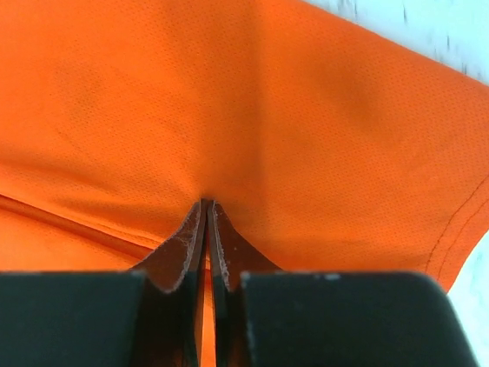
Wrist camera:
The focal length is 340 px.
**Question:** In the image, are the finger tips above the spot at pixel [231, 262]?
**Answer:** yes

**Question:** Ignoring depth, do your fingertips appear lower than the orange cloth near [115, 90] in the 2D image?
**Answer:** yes

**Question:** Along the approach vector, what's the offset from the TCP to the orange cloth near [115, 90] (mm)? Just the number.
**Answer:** 33

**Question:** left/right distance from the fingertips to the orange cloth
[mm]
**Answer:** left by 37

